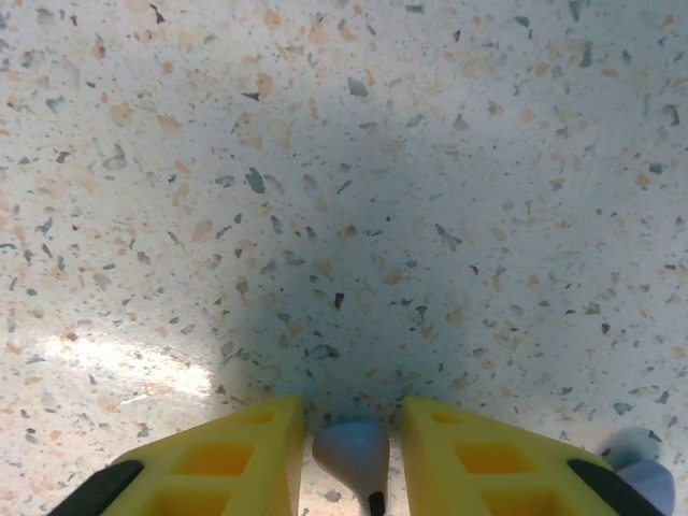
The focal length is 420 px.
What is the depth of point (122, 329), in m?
0.09
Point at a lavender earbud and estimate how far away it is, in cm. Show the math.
Pixel: (355, 457)
Edge pixels: (323, 468), (387, 468)
Size in pixels = 387 − 323 = 64 px
Physical size ≈ 1.4 cm
Distance = focal length × physical size ÷ size in pixels = 420 × 1.4 ÷ 64 = 9.2 cm
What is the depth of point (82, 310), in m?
0.09
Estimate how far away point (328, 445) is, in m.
0.09
